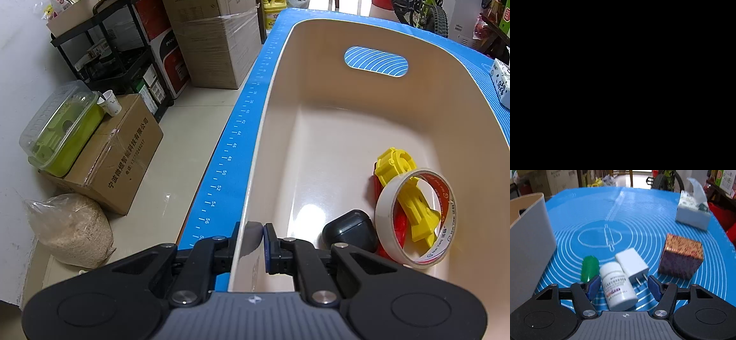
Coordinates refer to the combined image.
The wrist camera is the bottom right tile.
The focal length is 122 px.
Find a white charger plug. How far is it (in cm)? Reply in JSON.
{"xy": [632, 264], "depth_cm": 17.3}
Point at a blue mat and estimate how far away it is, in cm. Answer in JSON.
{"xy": [643, 213], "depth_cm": 31.6}
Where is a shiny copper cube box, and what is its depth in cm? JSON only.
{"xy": [681, 256], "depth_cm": 14.9}
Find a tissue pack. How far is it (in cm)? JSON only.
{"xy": [693, 213], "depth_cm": 25.3}
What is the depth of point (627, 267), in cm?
16.8
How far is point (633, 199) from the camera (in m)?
0.383
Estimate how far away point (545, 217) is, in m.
0.169
